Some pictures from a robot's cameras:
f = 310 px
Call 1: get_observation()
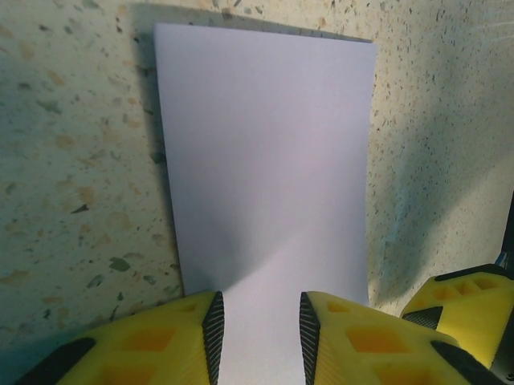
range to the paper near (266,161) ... 0.098 m
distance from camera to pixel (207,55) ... 0.078 m
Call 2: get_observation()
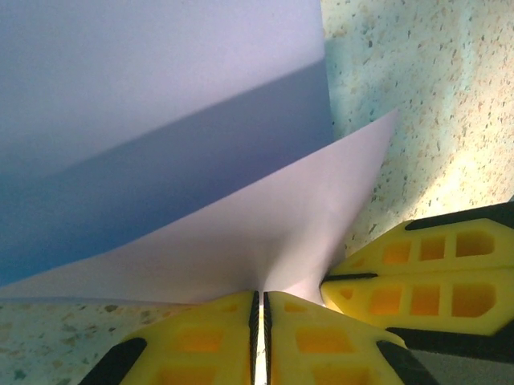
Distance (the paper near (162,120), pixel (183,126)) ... 0.005 m
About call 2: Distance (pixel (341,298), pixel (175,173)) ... 0.074 m
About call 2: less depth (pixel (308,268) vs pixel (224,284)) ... pixel (224,284)
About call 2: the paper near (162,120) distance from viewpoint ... 0.067 m
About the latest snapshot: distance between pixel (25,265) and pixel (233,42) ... 0.064 m
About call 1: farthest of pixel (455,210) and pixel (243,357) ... pixel (455,210)
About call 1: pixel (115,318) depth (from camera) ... 0.074 m
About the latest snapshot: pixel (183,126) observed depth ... 0.070 m
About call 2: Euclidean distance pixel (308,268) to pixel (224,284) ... 0.033 m
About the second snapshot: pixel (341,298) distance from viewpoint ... 0.109 m
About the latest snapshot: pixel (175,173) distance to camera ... 0.072 m
